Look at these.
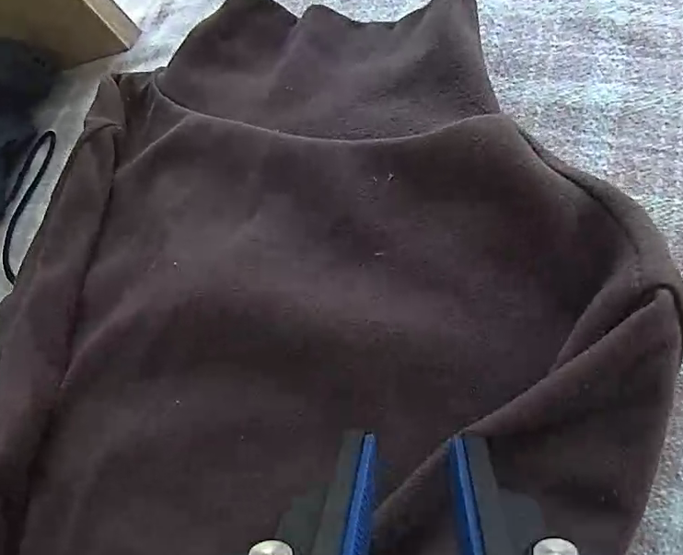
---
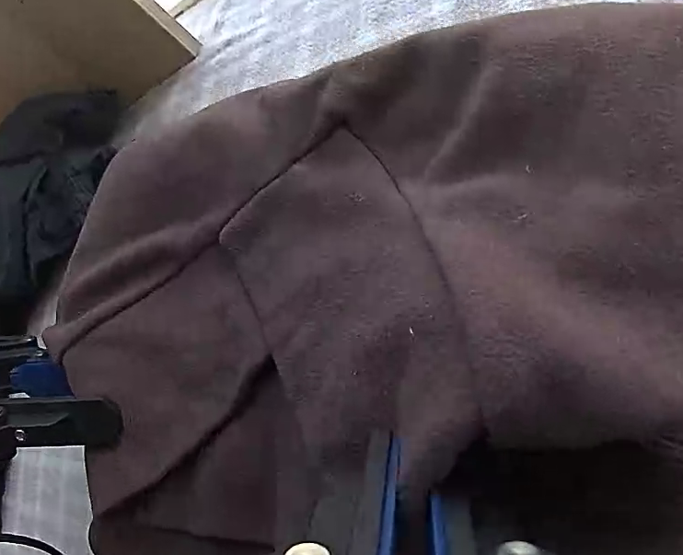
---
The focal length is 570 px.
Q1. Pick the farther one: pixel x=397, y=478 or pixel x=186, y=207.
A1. pixel x=186, y=207

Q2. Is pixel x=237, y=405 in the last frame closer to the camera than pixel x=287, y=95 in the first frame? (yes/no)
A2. yes

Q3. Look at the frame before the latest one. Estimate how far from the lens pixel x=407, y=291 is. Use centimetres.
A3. approximately 14.3 cm

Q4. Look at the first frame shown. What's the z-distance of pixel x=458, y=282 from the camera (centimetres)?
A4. approximately 13.7 cm

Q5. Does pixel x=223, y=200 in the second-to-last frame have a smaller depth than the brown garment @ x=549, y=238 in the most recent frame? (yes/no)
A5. no

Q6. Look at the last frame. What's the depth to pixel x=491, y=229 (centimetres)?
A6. approximately 12.0 cm

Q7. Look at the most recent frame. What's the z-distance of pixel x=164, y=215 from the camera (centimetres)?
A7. approximately 18.3 cm

